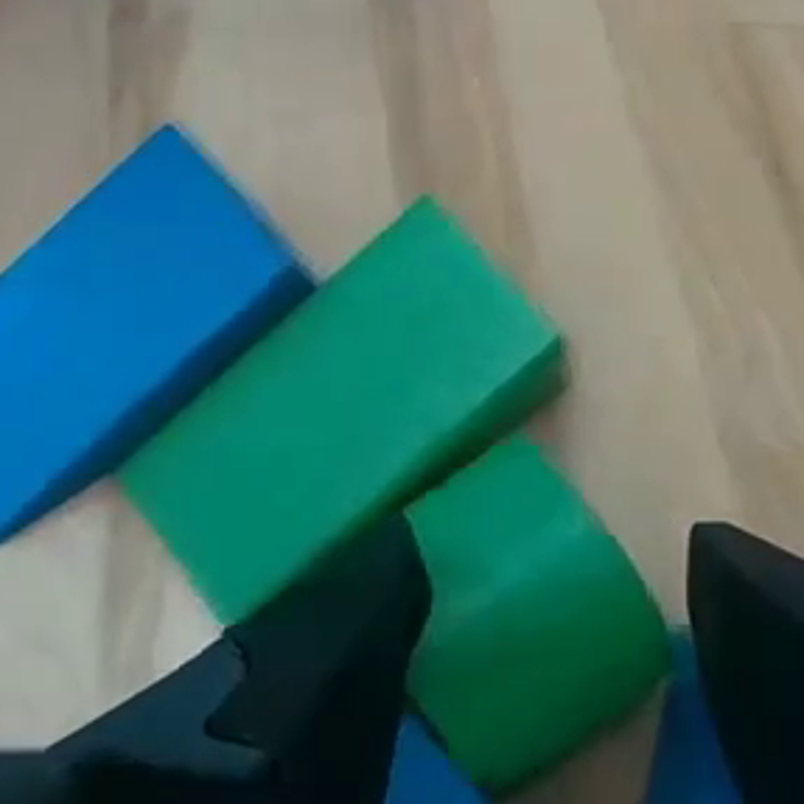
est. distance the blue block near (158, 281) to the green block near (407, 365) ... 34 mm
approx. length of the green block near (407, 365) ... 56 mm
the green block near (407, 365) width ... 29 mm
